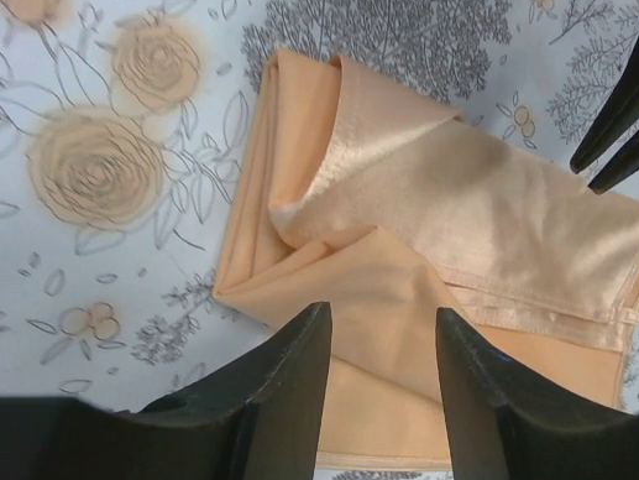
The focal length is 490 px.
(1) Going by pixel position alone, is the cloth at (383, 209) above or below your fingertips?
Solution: above
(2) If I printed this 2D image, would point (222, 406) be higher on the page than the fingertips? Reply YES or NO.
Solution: NO
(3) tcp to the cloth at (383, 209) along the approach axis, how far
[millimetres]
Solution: 63 millimetres
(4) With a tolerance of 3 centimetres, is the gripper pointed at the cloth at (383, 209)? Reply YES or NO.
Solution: YES
